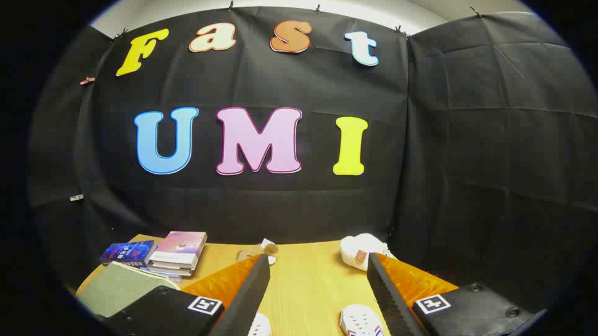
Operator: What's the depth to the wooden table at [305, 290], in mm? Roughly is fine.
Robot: About 484 millimetres from the camera.
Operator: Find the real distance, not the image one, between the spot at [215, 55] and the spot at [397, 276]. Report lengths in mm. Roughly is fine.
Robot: I'd say 1095 millimetres.
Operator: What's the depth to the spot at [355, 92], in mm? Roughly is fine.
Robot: It's about 927 millimetres away.
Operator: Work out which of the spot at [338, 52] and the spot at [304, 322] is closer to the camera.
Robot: The spot at [304, 322], by the look of it.
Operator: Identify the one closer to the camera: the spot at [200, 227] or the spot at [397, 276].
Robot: Going with the spot at [397, 276].
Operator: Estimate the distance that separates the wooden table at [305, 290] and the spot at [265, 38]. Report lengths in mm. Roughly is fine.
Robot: That's roughly 1229 millimetres.
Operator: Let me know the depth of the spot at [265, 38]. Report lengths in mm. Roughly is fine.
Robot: That's 827 millimetres.
